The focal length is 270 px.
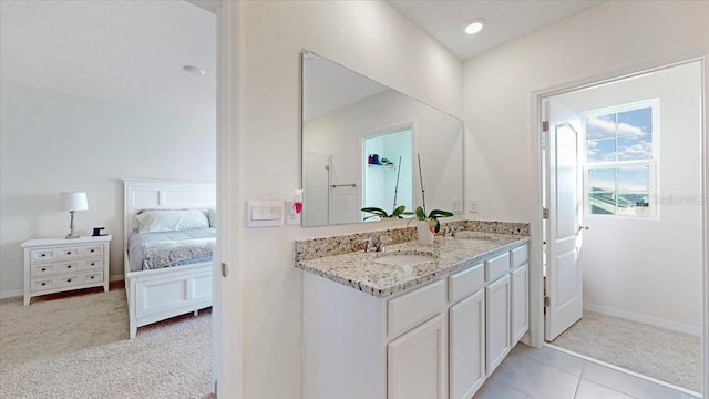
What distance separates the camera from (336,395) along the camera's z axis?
121 centimetres

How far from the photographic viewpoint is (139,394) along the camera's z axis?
169 centimetres

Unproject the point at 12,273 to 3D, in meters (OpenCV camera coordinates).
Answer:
(-4.15, 0.89, 3.31)

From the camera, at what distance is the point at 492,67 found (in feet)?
8.16

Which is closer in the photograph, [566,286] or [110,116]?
[566,286]

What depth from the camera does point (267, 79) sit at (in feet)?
4.27

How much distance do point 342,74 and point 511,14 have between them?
4.72 ft

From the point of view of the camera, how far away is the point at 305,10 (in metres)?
1.45

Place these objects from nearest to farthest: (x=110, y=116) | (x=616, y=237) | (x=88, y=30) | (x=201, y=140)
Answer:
(x=88, y=30)
(x=616, y=237)
(x=110, y=116)
(x=201, y=140)

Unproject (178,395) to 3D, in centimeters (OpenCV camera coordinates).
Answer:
(-108, 120, 168)

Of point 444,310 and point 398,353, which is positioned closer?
point 398,353

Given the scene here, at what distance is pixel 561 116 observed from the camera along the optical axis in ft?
7.95

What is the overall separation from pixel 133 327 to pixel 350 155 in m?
2.38

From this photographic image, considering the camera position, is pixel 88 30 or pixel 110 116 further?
pixel 110 116

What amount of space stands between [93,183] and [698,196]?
265 inches

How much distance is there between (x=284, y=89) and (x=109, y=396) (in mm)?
2123

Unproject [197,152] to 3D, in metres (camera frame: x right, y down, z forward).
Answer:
(-2.68, -0.81, 4.66)

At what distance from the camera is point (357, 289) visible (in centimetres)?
109

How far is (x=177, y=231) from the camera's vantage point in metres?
3.88

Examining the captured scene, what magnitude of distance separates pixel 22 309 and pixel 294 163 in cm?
381

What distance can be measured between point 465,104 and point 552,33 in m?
0.80

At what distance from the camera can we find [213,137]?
484 cm

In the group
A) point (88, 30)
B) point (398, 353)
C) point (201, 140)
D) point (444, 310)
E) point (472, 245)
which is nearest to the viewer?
point (398, 353)
